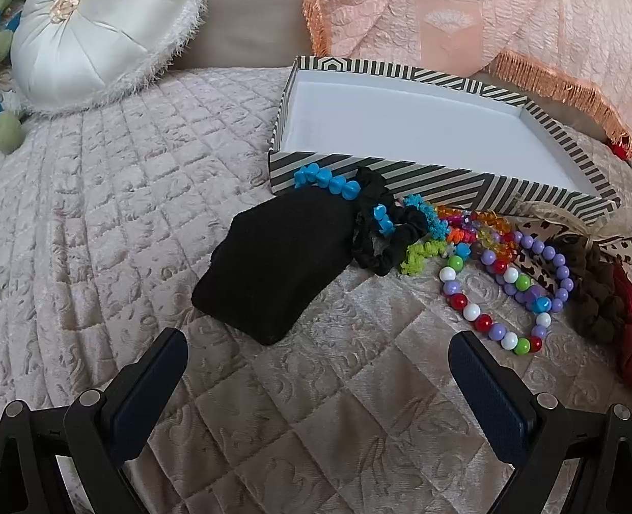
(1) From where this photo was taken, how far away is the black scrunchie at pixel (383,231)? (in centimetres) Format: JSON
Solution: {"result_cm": 16.8}
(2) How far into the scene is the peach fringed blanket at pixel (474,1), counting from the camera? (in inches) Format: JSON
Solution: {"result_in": 11.8}
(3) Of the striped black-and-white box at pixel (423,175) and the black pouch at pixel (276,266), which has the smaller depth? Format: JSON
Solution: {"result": "black pouch"}
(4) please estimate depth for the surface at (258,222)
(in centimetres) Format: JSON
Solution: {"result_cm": 14.2}
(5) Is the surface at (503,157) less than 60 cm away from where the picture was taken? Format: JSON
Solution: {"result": true}
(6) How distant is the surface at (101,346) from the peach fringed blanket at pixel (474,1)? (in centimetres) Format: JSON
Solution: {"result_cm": 57.0}
